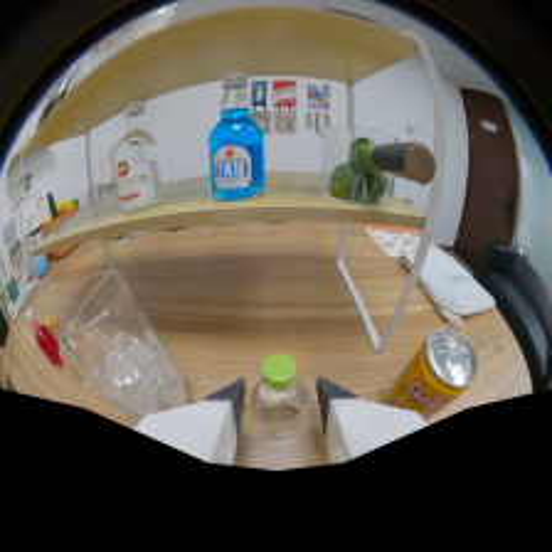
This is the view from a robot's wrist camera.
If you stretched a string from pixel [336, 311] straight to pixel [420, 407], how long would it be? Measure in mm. 181
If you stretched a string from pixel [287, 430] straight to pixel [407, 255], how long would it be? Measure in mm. 383
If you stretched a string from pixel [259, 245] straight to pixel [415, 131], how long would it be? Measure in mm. 2235
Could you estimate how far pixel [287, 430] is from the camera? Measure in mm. 123
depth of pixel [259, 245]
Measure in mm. 446
